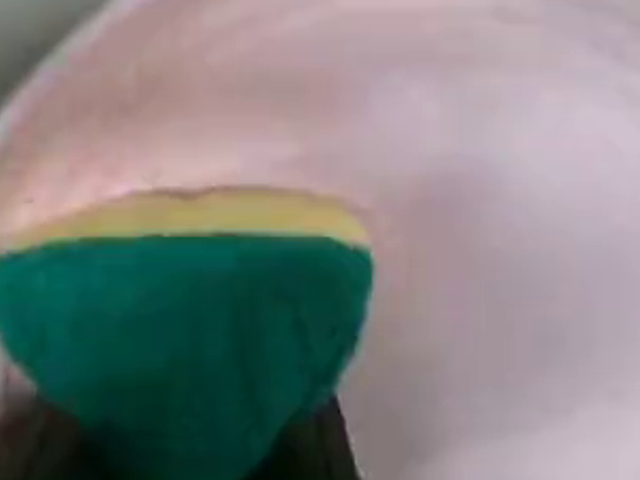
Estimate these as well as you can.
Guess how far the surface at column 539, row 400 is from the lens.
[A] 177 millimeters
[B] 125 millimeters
A
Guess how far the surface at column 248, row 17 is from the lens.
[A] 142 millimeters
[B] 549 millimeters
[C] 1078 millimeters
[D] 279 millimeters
A
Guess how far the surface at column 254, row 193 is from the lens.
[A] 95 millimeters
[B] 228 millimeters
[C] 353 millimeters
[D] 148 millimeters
D
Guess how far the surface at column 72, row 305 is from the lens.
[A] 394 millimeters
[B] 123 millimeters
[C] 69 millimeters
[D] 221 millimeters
B
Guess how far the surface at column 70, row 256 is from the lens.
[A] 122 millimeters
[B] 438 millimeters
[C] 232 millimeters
A
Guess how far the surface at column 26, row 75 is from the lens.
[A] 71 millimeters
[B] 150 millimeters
B
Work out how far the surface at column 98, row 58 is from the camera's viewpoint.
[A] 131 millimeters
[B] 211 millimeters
A
